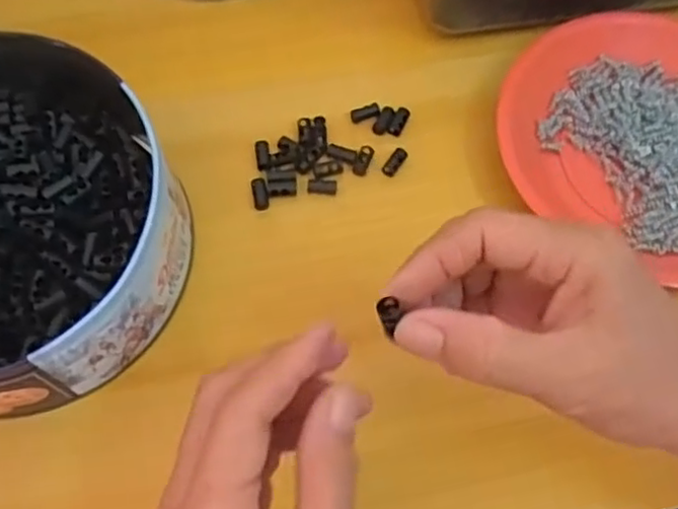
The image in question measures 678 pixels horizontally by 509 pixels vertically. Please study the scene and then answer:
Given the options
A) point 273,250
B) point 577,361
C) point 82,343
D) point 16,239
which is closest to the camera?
point 577,361

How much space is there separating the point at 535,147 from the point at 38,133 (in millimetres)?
299

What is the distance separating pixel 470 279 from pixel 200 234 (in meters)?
0.177

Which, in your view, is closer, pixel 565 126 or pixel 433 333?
pixel 433 333

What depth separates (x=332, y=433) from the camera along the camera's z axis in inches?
9.33

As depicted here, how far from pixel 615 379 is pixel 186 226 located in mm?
236

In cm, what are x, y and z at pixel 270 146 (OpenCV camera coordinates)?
(-4.3, -6.7, 41.8)

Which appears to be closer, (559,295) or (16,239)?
(559,295)

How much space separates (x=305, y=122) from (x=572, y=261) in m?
0.234

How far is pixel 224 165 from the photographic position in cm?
40.8

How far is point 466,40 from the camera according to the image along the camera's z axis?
0.459 metres

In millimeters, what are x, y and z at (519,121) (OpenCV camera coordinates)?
(111, -82, 416)

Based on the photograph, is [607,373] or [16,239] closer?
[607,373]

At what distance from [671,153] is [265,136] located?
0.251 meters

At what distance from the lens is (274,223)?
40.4 centimetres

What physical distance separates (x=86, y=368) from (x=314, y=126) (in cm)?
20.0

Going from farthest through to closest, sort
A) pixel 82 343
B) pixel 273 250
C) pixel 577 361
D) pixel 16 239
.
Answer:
pixel 273 250, pixel 16 239, pixel 82 343, pixel 577 361

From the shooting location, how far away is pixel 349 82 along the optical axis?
438 mm

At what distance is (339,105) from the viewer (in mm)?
433

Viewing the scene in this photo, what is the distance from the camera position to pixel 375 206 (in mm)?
413

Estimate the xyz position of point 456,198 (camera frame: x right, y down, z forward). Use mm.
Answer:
(72, -35, 415)

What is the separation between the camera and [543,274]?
241 millimetres

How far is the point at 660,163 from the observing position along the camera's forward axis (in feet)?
1.356
